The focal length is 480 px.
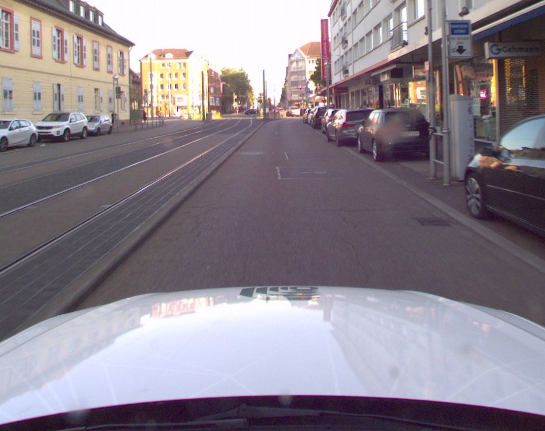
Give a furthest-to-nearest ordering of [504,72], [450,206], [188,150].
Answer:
[188,150], [504,72], [450,206]

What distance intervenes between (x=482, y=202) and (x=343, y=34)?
42.5m

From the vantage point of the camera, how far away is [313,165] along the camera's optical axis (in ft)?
42.2

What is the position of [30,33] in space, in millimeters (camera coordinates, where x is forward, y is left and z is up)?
(29807, 16085, 11735)

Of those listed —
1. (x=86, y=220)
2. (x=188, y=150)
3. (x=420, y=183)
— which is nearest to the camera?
(x=86, y=220)

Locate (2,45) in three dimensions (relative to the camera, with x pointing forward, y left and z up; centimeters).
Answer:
(2719, 1630, 996)

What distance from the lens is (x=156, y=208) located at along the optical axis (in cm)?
721

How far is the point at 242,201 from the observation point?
8072 millimetres

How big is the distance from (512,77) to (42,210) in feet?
41.8

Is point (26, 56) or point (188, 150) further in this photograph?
point (26, 56)

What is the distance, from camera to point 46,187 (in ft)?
31.3

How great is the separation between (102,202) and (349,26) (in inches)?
1567

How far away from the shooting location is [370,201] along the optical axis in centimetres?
795

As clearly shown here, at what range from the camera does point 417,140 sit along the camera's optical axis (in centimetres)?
1268

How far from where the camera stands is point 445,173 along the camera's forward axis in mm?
8990

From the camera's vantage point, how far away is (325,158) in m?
14.3

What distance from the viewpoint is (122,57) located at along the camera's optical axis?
157ft

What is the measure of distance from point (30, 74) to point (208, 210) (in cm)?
2879

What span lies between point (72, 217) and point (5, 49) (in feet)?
87.2

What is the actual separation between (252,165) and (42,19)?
87.6 ft

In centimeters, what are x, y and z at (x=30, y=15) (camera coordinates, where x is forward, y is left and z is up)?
(2963, 1614, 1295)

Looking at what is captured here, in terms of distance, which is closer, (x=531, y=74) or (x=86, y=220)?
(x=86, y=220)

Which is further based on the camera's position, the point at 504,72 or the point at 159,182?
the point at 504,72
